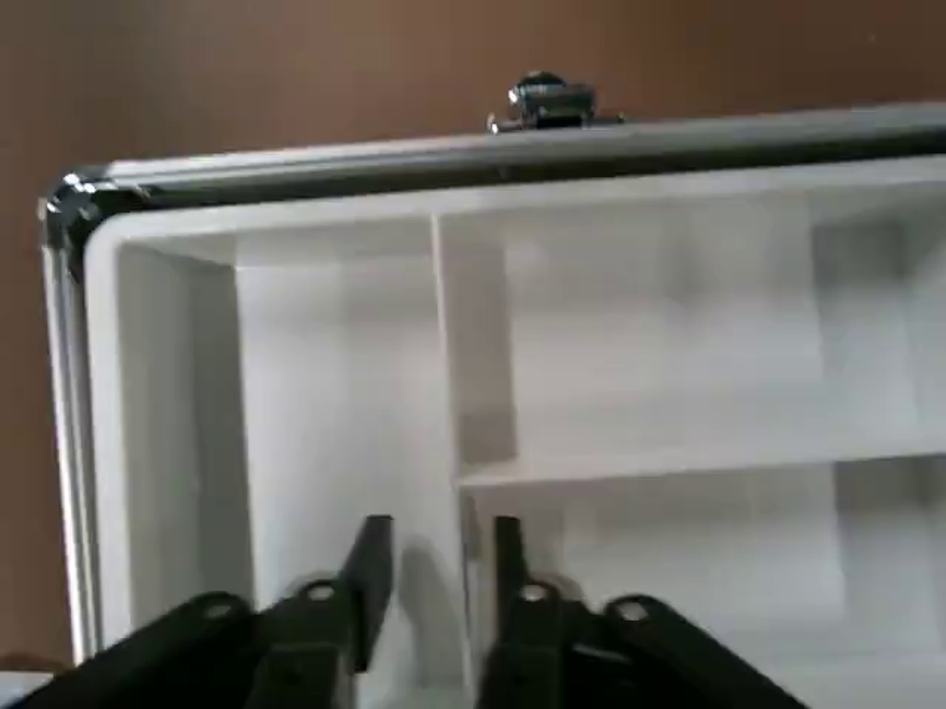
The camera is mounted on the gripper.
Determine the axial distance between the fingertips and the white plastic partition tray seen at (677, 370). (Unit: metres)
Around 0.014 m to go.
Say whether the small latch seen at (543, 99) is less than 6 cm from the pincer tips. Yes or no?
No.
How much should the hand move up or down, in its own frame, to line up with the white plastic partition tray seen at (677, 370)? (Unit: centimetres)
Shift 4.7 cm up.
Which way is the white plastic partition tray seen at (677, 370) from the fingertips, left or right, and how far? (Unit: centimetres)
Roughly 6.5 cm right.
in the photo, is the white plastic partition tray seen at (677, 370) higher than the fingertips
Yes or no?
Yes.
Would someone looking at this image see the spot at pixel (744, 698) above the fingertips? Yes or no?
No.
